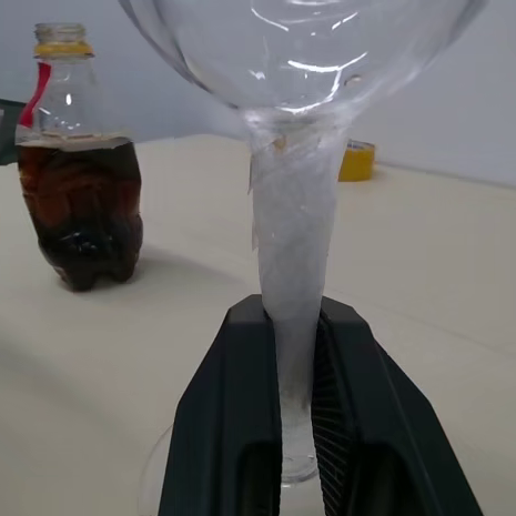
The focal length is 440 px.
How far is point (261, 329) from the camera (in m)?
0.073
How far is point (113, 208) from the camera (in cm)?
27.1
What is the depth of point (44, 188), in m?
0.252
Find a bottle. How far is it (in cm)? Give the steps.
Pixel: (79, 167)
Edge pixels: (44, 24), (103, 276)
Apparent span = √((103 − 44)² + (276 − 24)²) = 259 px
Real span ≈ 14.7 cm
Depth = focal length × real span / apparent span = 440 × 14.7 / 259 = 25.0 cm
